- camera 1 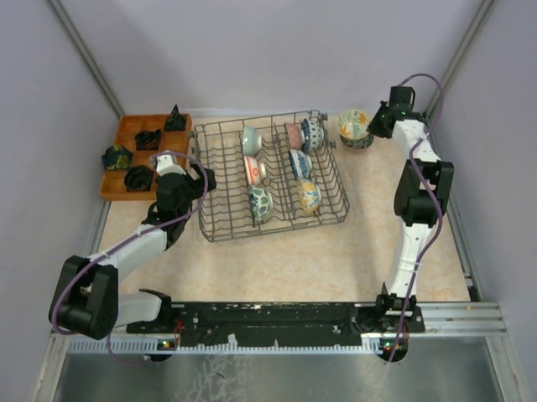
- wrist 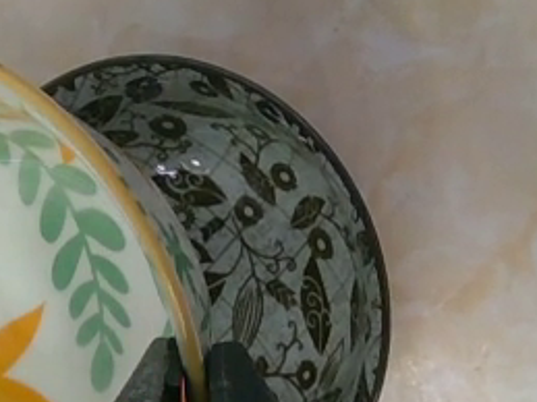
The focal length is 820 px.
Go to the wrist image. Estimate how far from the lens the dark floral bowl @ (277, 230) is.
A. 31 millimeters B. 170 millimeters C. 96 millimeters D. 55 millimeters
B
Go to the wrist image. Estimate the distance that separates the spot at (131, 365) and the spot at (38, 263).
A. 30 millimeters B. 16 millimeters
A
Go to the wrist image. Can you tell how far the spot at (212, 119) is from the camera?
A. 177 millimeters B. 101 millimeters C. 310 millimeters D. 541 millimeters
A
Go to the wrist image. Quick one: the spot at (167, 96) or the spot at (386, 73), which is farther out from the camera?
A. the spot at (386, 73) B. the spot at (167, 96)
A
